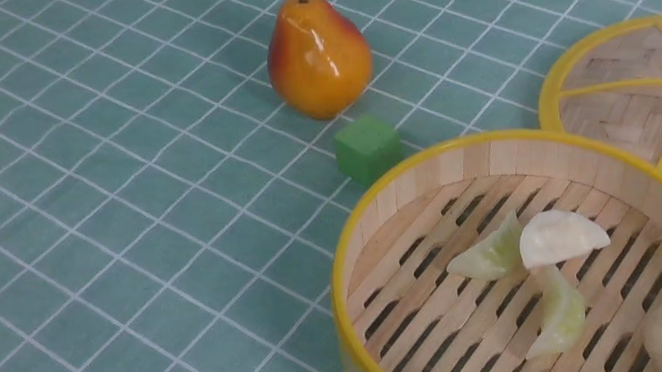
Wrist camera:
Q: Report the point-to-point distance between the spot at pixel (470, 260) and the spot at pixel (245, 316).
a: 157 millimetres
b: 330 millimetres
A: a: 157 millimetres
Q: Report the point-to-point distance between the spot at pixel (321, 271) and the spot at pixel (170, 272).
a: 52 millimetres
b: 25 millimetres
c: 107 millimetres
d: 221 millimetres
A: c: 107 millimetres
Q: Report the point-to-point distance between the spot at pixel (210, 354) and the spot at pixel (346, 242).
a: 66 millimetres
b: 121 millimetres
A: b: 121 millimetres
